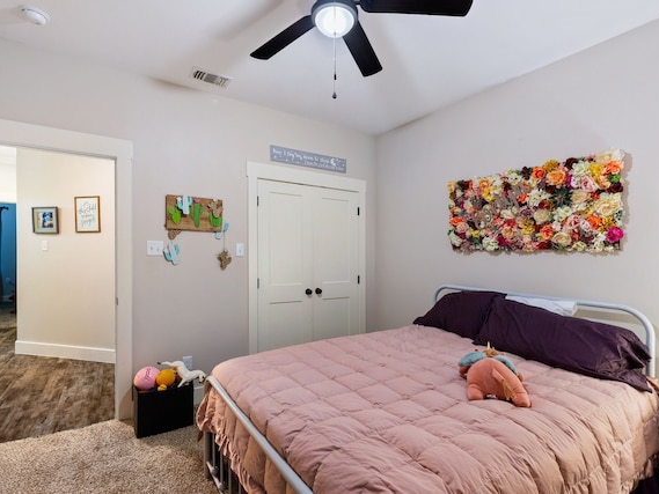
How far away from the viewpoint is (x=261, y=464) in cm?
137

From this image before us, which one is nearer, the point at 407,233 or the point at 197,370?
the point at 197,370

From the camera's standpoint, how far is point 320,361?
2031 millimetres

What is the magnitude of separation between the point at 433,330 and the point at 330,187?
178 cm

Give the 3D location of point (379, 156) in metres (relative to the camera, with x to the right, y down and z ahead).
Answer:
(0.57, -1.04, 4.02)

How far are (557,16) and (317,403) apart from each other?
8.13 feet

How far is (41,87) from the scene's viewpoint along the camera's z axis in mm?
2360

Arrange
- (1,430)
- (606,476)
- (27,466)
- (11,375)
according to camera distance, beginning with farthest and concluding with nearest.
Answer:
1. (11,375)
2. (1,430)
3. (27,466)
4. (606,476)

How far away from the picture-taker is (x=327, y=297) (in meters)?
3.69

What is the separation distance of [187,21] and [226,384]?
2086mm

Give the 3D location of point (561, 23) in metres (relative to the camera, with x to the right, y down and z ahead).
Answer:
(1.38, -1.33, 2.08)

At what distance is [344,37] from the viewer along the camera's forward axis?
182 cm

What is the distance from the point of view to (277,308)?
3374 millimetres

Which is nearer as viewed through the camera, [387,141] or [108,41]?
[108,41]

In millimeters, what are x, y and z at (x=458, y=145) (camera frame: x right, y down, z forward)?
(1154, -913, 3139)

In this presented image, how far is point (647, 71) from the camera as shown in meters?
2.07

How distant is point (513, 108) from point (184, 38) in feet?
7.97

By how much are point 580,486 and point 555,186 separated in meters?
1.85

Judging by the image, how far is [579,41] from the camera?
2.24 metres

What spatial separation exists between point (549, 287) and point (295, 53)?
2.43 metres

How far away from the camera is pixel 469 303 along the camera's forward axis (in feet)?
8.86

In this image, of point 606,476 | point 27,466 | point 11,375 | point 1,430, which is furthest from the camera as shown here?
point 11,375

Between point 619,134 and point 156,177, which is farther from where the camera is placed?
point 156,177
